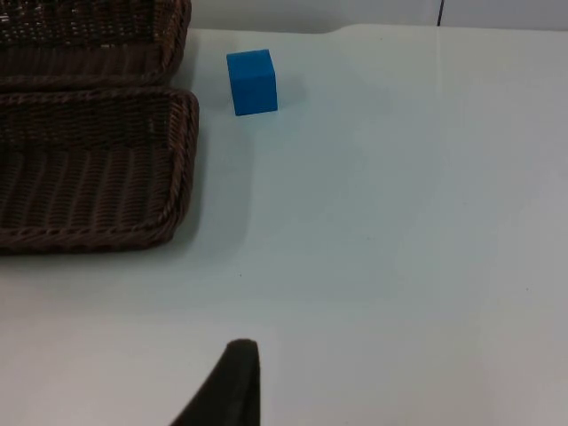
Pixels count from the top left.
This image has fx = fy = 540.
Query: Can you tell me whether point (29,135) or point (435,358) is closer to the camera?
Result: Point (435,358).
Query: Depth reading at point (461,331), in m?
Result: 0.429 m.
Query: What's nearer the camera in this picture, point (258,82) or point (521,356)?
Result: Point (521,356).
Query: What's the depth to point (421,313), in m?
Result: 0.440 m.
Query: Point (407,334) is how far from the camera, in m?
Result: 0.429 m.
